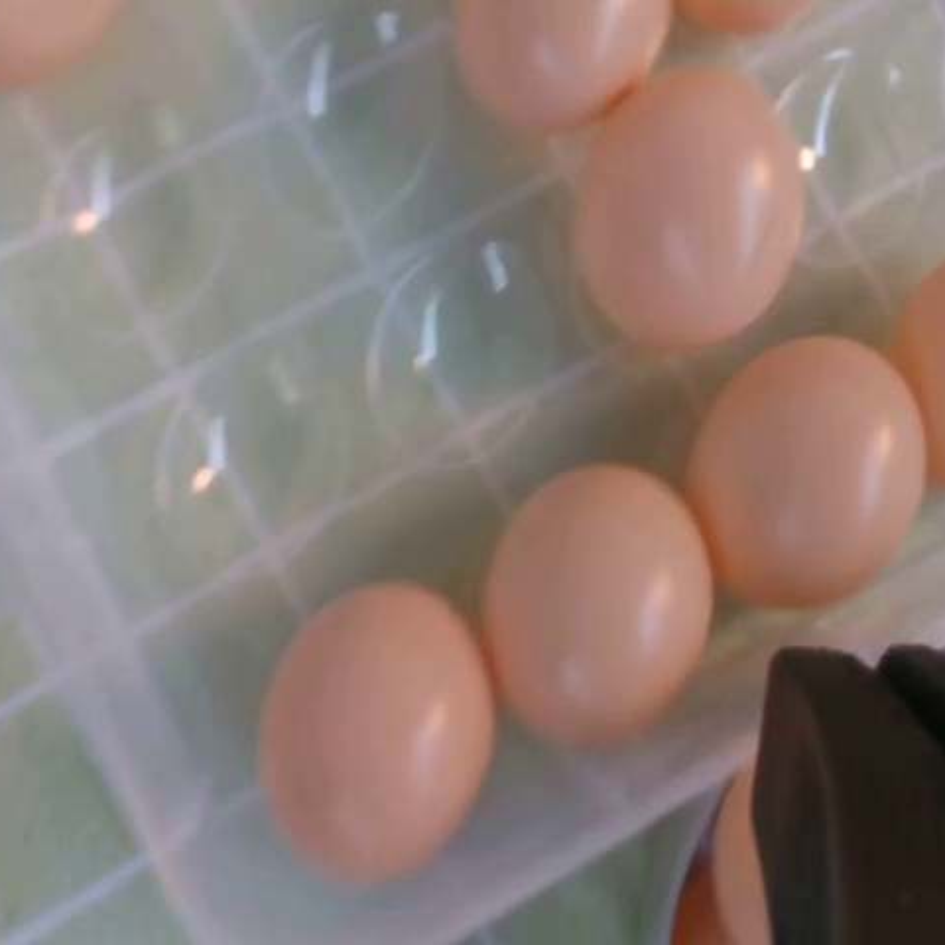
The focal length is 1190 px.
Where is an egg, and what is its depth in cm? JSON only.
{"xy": [380, 713], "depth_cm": 20.5}
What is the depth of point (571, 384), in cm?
25.2
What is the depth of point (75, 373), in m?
0.244
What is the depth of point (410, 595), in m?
0.221
